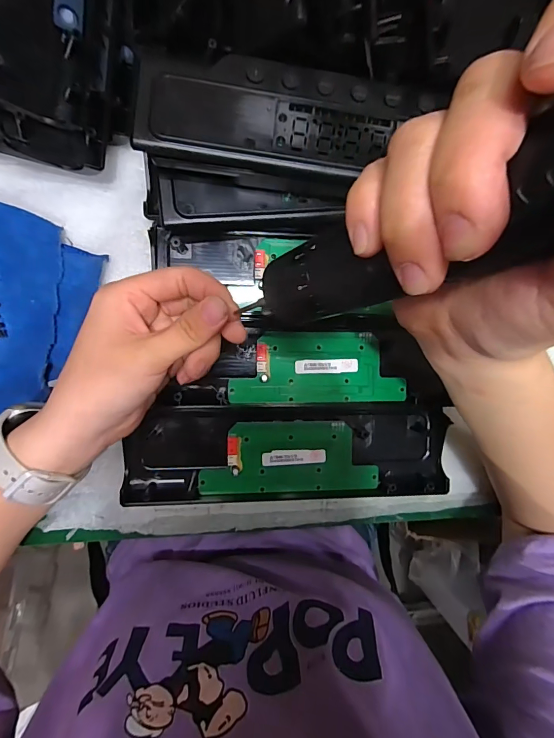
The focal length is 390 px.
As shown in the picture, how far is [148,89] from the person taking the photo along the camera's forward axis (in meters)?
0.225

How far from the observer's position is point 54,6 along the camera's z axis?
24.9 centimetres

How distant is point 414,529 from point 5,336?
0.893 m

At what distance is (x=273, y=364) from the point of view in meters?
0.295

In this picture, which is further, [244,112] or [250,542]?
[250,542]

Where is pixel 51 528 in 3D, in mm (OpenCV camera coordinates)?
(-170, 120, 293)

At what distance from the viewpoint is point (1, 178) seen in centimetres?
28.0

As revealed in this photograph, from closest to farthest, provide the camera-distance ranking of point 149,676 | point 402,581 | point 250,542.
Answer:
1. point 149,676
2. point 250,542
3. point 402,581

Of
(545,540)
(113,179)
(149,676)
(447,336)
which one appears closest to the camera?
(447,336)

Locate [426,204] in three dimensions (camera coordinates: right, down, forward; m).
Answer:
(0.042, -0.046, 0.108)

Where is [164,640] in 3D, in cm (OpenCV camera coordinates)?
(-7.1, 17.1, 24.5)

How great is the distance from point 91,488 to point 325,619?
0.190 m

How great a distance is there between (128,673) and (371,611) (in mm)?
152

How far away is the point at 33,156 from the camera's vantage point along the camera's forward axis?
0.253 meters

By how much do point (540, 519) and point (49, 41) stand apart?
1.461 ft

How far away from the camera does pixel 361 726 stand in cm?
19.2

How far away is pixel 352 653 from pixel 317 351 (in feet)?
0.636

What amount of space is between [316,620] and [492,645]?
0.112m

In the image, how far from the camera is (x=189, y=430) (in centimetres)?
29.7

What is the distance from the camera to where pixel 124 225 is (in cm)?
29.0

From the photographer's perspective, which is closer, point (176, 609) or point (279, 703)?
point (279, 703)

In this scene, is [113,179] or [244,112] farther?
[113,179]

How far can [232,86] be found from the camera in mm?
233
